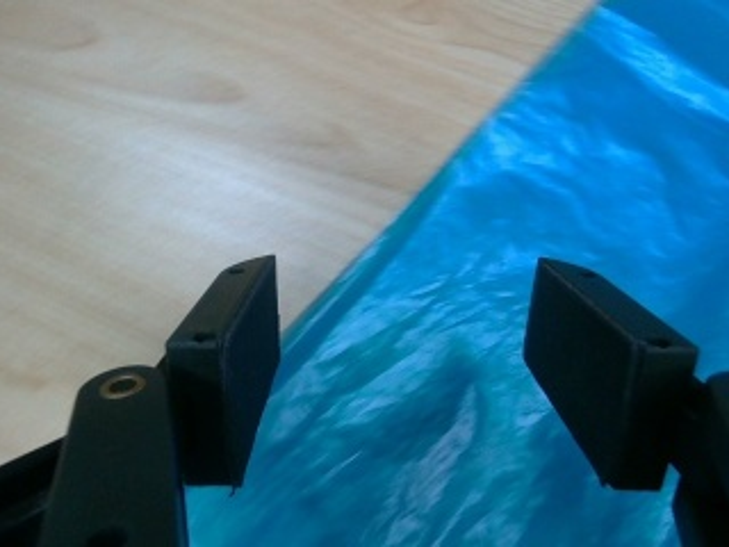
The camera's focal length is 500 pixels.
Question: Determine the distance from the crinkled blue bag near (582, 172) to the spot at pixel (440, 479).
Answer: 9.6 centimetres

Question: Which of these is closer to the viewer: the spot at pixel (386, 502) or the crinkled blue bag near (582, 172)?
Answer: the spot at pixel (386, 502)

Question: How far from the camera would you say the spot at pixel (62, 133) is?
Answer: 13.9 centimetres

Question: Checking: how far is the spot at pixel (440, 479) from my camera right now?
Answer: 11.4 centimetres

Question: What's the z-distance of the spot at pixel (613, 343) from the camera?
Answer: 7.2 centimetres

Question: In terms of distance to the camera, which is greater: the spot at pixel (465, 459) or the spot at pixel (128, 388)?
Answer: the spot at pixel (465, 459)

